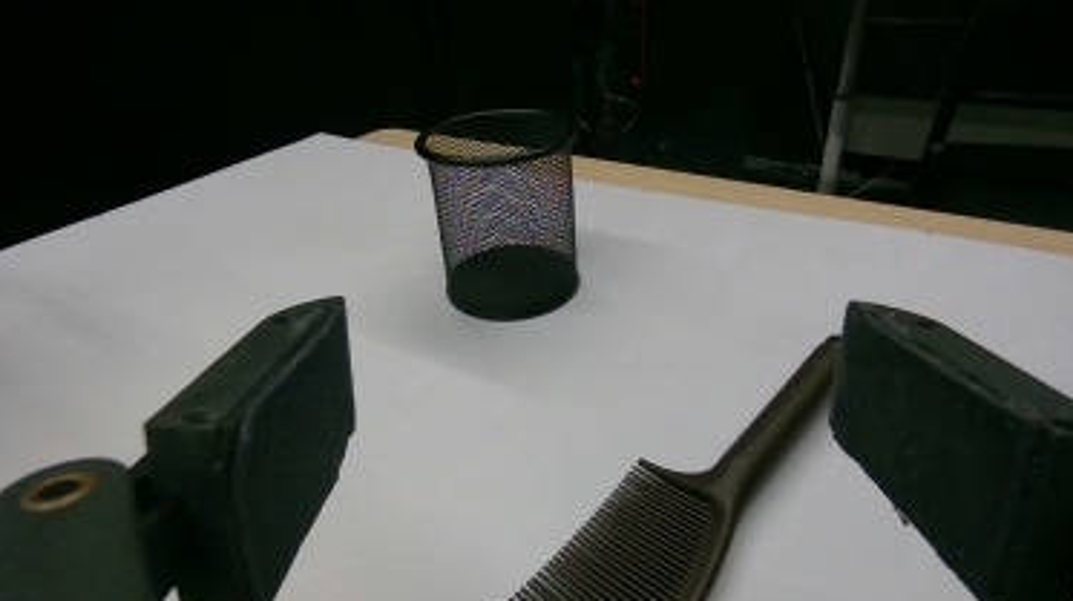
(1) In a pixel editor, which arrow, left or right, would you hold to drag a marker placed on the cup over to the comb?
Solution: Right
(2) Explaining to a person looking back at the camera: is the cup on their left or right relative to the comb?
Solution: Right
